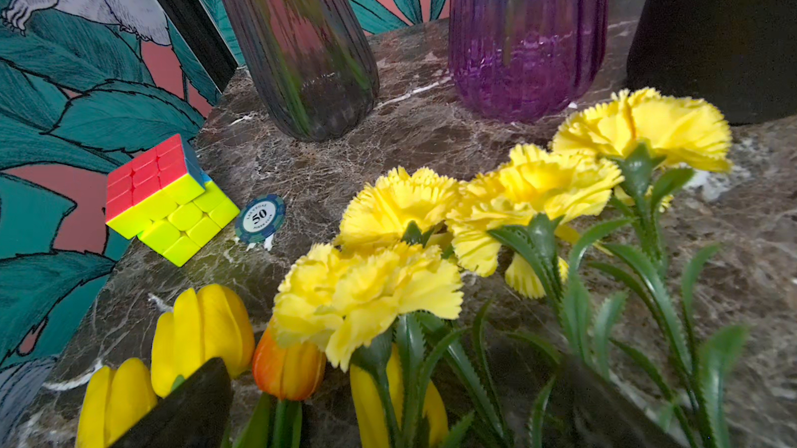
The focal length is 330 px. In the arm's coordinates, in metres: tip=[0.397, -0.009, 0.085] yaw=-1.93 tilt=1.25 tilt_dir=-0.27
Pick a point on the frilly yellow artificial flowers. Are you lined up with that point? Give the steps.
Frilly yellow artificial flowers: at (386, 298)
Where the gripper would land if lowered straight down: (411, 401)
Offset right in the image ≈ -0.001 m
Offset up in the image ≈ 0.021 m
Image right, in the arm's axes = (cos(yaw), sin(yaw)) = (cos(-1.93), sin(-1.93)) = (-0.352, -0.936)
Image up, in the arm's axes = (-sin(yaw), cos(yaw)) = (0.936, -0.352)
Move = offset right × image right + offset up × image up = -0.001 × (-0.352, -0.936) + 0.021 × (0.936, -0.352) = (0.020, -0.006) m
New position = tip + move = (0.397, -0.009) + (0.020, -0.006) = (0.417, -0.015) m
Distance to move = √(0.020² + (-0.006)²) = 0.021 m
Lined up (within 0.02 m)? 0.021 ≥ 0.02, so no
